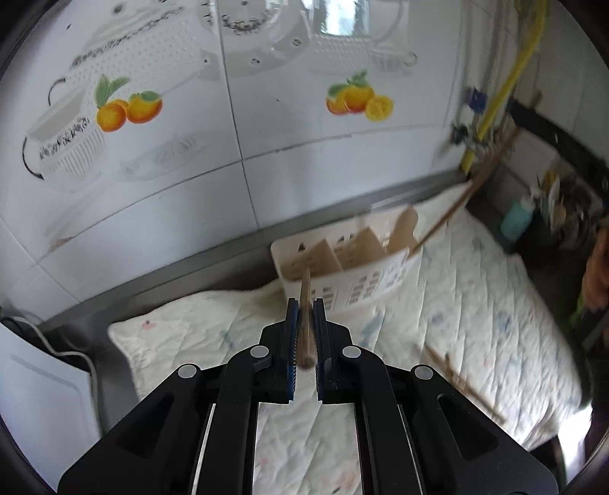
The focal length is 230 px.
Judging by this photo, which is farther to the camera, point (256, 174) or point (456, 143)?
point (456, 143)

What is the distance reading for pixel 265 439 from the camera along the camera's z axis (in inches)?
9.10

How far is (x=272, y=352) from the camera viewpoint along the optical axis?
0.266 ft

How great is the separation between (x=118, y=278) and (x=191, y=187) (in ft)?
0.595

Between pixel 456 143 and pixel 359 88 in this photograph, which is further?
pixel 456 143

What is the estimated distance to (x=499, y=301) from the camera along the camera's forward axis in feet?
1.098

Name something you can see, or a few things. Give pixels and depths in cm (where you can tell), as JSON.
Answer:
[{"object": "teal bottle", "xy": [516, 225]}, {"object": "yellow hose", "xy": [506, 84]}, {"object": "tiled wall", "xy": [267, 126], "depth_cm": 21.2}, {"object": "white quilted cloth", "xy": [476, 305], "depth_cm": 33.9}, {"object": "cream holder", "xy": [365, 282], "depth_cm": 27.3}]

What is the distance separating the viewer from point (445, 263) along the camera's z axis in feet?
1.310

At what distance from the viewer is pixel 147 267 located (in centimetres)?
26.6

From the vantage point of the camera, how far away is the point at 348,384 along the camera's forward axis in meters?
0.066

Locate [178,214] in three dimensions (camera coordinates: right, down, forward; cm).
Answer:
(-14.6, -3.6, 23.8)

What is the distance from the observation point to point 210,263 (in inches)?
11.30

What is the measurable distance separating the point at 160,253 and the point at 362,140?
30.0 cm

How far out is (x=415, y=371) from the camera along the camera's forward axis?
63 mm

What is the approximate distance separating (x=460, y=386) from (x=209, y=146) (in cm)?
45.5

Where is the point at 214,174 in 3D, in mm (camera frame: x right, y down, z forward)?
(-97, -75, 225)

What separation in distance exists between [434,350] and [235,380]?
0.345 meters

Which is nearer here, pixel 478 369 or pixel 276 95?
pixel 276 95
